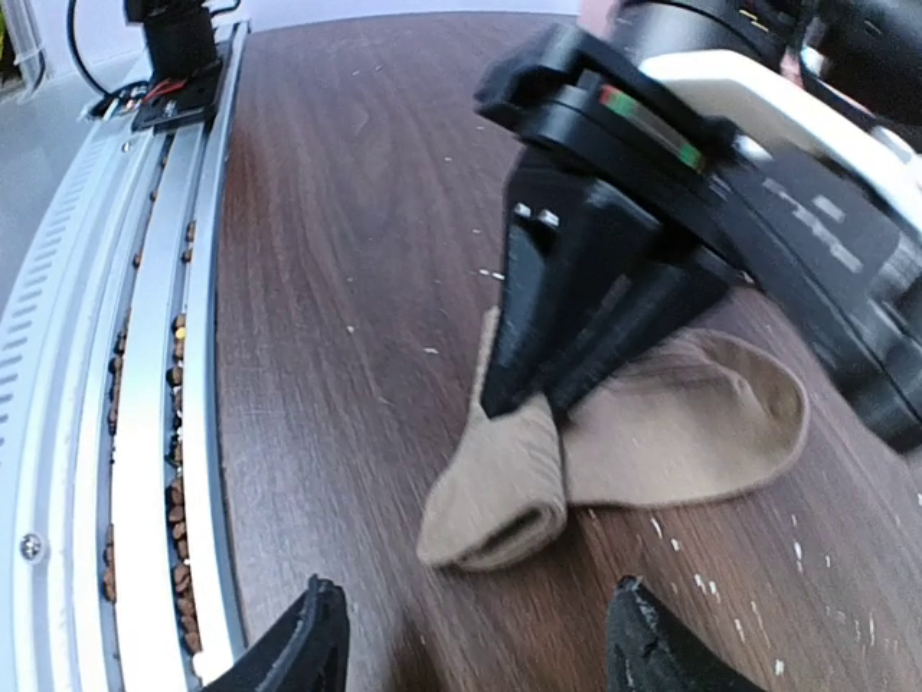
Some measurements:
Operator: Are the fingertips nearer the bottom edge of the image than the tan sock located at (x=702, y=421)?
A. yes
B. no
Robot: A
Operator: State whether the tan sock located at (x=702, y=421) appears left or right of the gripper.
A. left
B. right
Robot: B
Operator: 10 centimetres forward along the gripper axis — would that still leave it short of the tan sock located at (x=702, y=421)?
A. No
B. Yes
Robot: A
